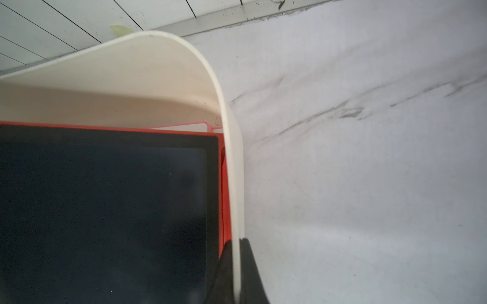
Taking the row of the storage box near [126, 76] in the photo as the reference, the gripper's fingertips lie below it.
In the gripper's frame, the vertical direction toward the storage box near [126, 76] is up.
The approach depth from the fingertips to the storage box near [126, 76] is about 5 cm.
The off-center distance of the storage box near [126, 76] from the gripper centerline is 7 cm left.
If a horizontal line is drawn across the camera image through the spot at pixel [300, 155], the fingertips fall below it.
